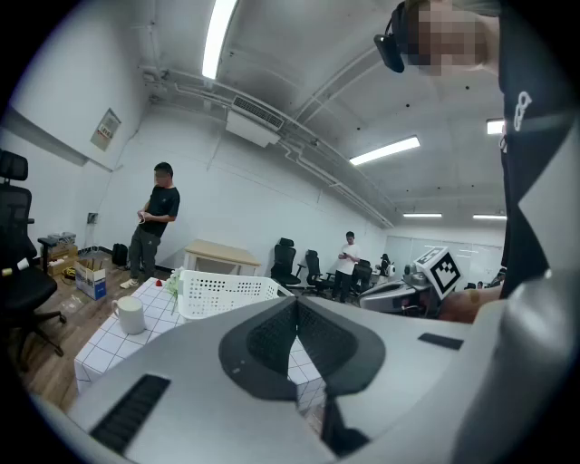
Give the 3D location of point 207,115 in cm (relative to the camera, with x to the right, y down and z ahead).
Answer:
(-164.6, -225.9, 193.6)

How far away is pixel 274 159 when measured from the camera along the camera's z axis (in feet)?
9.46

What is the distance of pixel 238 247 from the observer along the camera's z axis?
2.62 meters

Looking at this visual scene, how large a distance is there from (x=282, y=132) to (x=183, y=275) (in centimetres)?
281.2

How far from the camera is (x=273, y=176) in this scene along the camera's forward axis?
290.5 cm

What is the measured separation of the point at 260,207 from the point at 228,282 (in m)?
2.47

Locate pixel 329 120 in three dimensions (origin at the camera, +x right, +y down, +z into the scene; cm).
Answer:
(73.6, -223.8, 225.8)

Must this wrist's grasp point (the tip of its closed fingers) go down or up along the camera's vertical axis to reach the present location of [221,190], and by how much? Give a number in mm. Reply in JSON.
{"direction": "up", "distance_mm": 830}

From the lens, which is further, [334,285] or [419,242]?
[419,242]

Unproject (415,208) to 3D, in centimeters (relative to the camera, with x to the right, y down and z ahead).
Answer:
(463.2, -85.3, 412.6)

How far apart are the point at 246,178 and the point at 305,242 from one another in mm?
2024

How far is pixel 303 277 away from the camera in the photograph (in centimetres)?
342.4

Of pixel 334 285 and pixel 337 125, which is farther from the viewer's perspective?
pixel 334 285

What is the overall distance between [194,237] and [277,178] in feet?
6.89

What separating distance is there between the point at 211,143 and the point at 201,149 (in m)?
0.23

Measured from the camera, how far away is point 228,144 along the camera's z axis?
92.93 inches

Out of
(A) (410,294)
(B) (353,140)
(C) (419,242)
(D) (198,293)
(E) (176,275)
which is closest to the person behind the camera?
(A) (410,294)

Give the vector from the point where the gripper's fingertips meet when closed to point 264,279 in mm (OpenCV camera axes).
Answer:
(-133, 158, 466)

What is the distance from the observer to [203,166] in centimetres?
216.5

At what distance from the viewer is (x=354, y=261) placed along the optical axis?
9.028 ft

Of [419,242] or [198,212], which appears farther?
[419,242]

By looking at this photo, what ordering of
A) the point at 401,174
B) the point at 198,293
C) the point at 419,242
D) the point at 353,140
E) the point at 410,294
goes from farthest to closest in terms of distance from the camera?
the point at 419,242 > the point at 401,174 > the point at 353,140 > the point at 198,293 > the point at 410,294

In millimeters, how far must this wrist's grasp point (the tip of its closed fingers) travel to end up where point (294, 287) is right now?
3484

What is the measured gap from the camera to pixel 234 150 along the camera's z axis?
7.978ft

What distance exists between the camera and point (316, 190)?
353.0cm

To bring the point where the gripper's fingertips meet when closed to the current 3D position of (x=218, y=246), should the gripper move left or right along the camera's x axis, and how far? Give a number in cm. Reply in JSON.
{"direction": "left", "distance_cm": 124.5}

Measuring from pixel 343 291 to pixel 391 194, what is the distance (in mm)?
3915
